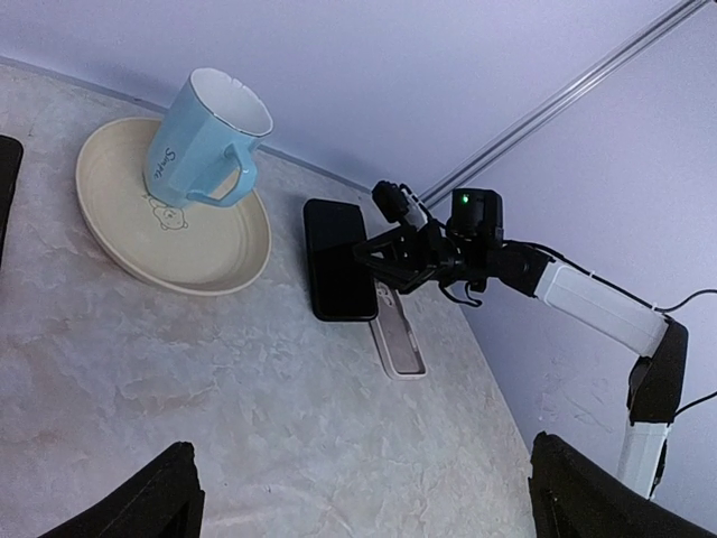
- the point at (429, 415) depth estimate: 47 centimetres
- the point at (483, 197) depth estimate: 49 centimetres
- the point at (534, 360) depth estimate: 73 centimetres
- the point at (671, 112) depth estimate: 58 centimetres
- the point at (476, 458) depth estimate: 49 centimetres
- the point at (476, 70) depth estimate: 58 centimetres
